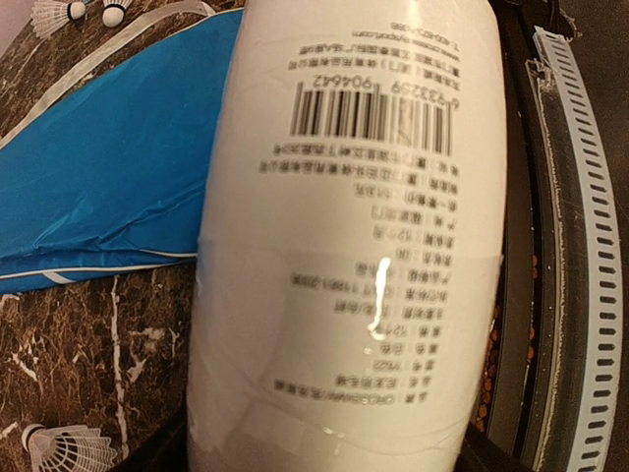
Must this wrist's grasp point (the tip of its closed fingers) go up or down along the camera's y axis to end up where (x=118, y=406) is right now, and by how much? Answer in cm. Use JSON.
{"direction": "down", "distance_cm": 5.8}

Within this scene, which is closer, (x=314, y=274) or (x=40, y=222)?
(x=314, y=274)

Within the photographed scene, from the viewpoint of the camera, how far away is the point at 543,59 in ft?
0.77

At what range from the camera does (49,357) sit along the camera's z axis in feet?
0.64

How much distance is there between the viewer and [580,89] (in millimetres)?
222

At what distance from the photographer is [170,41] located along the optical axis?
24.4cm

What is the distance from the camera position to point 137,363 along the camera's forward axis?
0.19 metres

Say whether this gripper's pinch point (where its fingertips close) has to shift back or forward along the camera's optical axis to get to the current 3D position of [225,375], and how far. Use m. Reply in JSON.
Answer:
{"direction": "back", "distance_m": 0.042}

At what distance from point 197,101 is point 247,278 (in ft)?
0.72

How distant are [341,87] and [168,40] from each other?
27.9cm

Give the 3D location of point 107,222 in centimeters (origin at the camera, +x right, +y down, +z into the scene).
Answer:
(-13.3, -1.0, 20.0)

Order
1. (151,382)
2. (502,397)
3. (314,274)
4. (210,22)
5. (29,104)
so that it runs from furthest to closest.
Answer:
(29,104)
(210,22)
(151,382)
(502,397)
(314,274)

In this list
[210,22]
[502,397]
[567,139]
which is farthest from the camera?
[210,22]

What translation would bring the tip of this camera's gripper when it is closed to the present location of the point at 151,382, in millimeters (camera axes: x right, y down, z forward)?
(-100, 37, 93)

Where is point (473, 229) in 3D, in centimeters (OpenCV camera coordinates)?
(2.7, -0.1, 5.0)

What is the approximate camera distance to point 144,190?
20.7cm

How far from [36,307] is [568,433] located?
39.8 centimetres

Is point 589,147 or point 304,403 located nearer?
point 304,403

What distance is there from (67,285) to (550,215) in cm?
35.8

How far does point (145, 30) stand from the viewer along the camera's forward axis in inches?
11.72

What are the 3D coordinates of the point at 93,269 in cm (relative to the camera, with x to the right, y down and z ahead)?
(-14.8, 2.3, 20.4)

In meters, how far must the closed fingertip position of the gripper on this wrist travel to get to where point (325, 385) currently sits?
0.06

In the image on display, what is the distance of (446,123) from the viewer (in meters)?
0.05

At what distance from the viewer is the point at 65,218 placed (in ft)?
0.67

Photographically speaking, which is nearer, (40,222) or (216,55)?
(40,222)

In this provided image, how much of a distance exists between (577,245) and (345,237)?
230mm

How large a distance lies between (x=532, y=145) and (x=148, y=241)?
281mm
